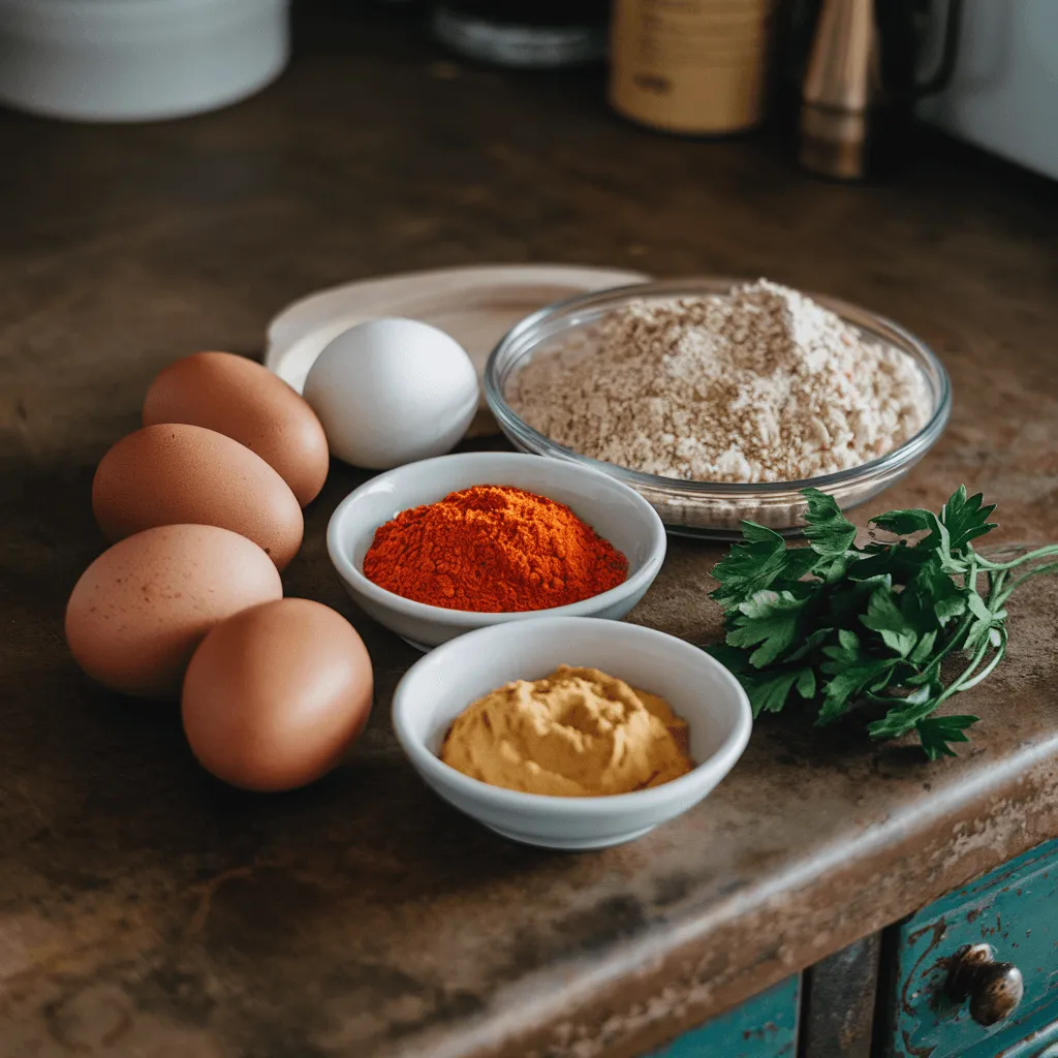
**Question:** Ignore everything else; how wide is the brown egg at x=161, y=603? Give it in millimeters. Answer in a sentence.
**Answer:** The span of the brown egg at x=161, y=603 from edge to edge is 36mm.

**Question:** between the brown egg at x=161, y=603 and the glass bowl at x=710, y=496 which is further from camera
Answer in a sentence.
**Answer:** Checking the brown egg at x=161, y=603 against the glass bowl at x=710, y=496, the farther from the camera turns out to be the glass bowl.

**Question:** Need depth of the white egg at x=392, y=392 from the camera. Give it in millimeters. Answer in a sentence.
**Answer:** The white egg at x=392, y=392 lies at roughly 672mm from the camera.

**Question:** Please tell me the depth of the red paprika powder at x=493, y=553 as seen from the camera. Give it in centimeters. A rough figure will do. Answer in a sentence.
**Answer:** From the lens, the red paprika powder at x=493, y=553 is about 61cm away.

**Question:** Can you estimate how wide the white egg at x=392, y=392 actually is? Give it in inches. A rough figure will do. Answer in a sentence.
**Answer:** A grasp on the white egg at x=392, y=392 requires a jaw opening of about 2in.

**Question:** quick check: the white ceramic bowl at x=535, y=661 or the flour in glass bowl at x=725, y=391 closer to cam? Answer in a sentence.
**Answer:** Between the white ceramic bowl at x=535, y=661 and the flour in glass bowl at x=725, y=391, the lens is nearest to the white ceramic bowl.

